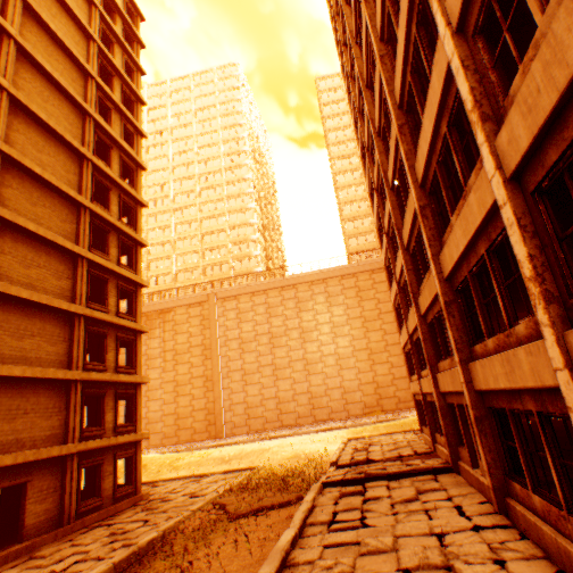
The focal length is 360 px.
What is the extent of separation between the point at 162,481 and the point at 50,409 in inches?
487

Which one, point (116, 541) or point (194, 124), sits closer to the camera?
point (116, 541)

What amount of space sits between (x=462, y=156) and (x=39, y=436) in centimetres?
1810

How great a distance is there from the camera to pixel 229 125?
230 feet

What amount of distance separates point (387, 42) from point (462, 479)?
587 inches

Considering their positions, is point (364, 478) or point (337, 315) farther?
point (337, 315)

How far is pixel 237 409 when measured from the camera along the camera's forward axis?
45.3 meters

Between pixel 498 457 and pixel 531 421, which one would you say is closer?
pixel 498 457

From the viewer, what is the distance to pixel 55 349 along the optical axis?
56.0ft

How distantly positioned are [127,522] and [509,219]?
18.2 m

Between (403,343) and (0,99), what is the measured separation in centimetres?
2376

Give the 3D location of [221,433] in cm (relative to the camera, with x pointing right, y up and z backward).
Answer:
(-767, -1772, -4463)

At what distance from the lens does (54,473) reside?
623 inches

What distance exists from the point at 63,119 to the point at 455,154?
20.9m

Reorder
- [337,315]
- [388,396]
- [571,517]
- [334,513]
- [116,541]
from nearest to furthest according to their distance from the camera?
[571,517]
[334,513]
[116,541]
[388,396]
[337,315]

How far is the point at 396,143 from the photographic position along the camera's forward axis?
13327 millimetres

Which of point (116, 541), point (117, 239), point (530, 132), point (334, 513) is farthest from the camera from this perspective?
point (117, 239)

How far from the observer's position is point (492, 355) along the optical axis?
745 cm

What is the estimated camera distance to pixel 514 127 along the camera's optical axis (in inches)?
185

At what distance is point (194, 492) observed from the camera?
19.6 m

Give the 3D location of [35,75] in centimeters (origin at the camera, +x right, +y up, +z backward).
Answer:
(-1231, 1046, -1910)

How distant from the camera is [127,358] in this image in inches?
895

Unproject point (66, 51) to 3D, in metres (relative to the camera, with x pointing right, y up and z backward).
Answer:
(-12.25, 13.22, -21.54)
